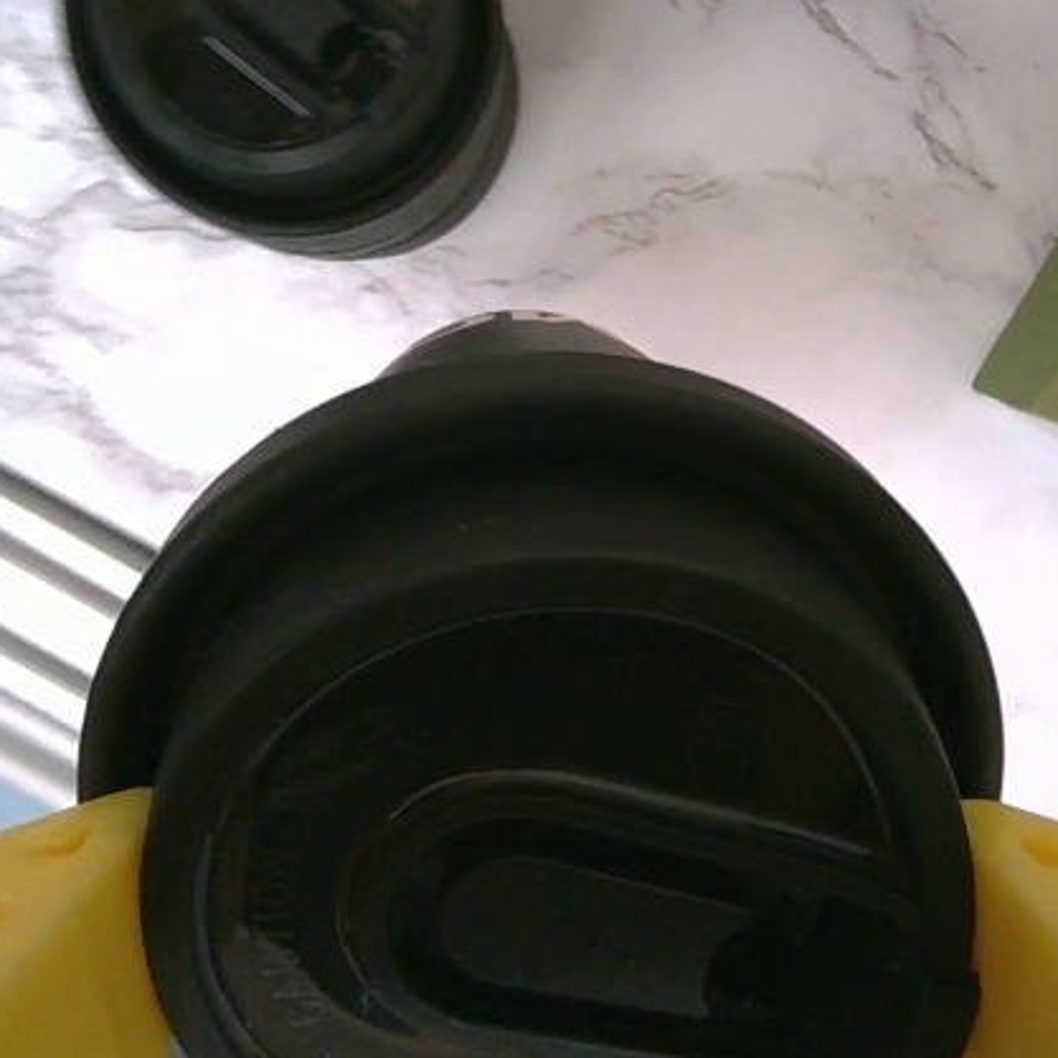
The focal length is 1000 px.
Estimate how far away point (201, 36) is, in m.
0.190
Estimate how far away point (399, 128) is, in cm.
19.2
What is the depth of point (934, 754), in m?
0.079
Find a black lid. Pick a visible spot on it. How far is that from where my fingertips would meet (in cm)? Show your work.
Where the fingertips would meet: at (559, 853), depth ≈ 9.3 cm
Black lid: at (290, 52), depth ≈ 19.0 cm
Ahead = object depth − fingertip depth = 19.0 − 9.3 = 9.7 cm
Right of the fingertips ≈ -5.1 cm
Down from the fingertips ≈ -11.5 cm
Straight-line distance = √(ahead² + right² + down²) = √(9.7² + (-5.1)² + (-11.5)²) = 15.9 cm
